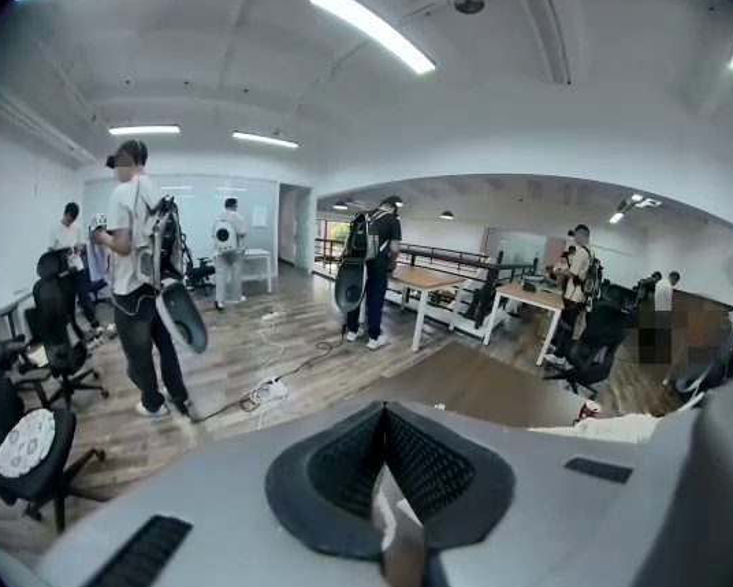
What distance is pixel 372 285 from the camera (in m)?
2.045

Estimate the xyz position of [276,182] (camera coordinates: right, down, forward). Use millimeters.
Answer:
(-2111, -2583, 4336)

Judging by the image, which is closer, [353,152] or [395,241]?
[395,241]

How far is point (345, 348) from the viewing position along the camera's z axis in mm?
2119

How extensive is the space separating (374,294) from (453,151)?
2.319m

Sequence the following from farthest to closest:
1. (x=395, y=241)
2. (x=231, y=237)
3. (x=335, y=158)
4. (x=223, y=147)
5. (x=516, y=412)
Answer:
(x=335, y=158), (x=223, y=147), (x=231, y=237), (x=395, y=241), (x=516, y=412)

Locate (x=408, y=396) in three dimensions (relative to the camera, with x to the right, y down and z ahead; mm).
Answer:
(111, 281, 518)

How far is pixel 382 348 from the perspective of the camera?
2.161m

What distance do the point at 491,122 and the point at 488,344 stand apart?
2.893 meters

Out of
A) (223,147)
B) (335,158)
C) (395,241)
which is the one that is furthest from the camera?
(335,158)

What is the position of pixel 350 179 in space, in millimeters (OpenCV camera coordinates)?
(-359, -2431, 4110)

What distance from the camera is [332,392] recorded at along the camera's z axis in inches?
58.62

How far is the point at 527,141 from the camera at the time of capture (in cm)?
167.4

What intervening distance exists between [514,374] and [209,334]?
276.5cm

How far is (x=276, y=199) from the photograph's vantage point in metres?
4.536

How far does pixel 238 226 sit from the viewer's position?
2.884m

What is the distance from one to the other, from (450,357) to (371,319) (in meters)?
1.445

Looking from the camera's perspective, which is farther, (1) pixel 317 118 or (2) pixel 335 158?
(2) pixel 335 158

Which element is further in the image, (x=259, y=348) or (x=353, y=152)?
(x=353, y=152)

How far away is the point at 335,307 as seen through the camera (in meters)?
3.251

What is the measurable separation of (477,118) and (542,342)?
3276 mm

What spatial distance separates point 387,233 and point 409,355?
1254 millimetres

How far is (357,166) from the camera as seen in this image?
12.742 feet
